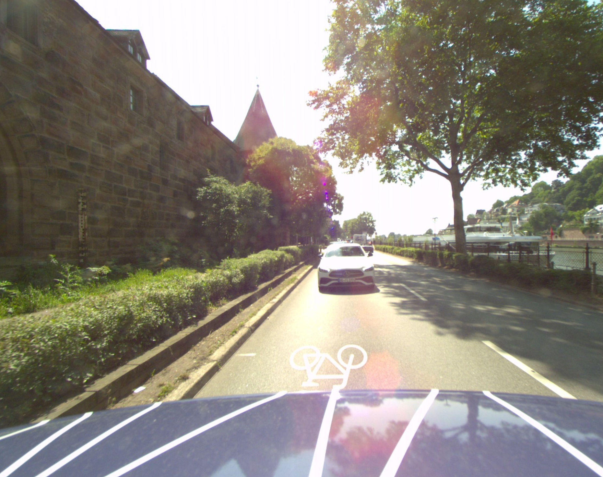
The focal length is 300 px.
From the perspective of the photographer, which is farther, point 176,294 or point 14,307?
point 14,307

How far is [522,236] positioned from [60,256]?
141 ft

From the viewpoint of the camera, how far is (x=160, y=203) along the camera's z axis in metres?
15.2

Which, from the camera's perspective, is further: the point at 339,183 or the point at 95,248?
the point at 339,183

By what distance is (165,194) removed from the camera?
51.8 feet

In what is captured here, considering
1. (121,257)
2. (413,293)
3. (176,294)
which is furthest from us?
(121,257)

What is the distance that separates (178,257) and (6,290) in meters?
7.14

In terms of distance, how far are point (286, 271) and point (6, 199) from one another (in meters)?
8.61

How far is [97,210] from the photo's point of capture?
11500mm

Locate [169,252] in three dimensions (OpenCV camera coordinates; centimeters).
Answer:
(-562, 60, 1370)

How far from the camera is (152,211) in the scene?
14694 millimetres

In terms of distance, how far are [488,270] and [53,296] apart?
1398cm

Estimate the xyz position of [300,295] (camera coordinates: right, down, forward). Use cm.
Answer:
(4, 178, 920)

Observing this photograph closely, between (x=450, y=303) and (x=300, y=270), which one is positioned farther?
(x=300, y=270)

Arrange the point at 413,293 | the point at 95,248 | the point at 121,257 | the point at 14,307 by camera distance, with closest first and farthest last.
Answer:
the point at 14,307, the point at 413,293, the point at 95,248, the point at 121,257

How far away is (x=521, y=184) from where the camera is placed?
23.0 metres

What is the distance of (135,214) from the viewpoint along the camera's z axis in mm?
13424

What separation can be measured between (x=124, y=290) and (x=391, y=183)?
24.5 metres

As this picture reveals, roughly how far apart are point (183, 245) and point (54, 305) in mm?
10326

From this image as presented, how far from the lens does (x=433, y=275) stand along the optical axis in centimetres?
1349

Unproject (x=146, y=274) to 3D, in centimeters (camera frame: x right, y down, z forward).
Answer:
(-554, 130, 1155)

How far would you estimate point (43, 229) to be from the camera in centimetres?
952

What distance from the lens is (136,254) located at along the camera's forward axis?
1338cm
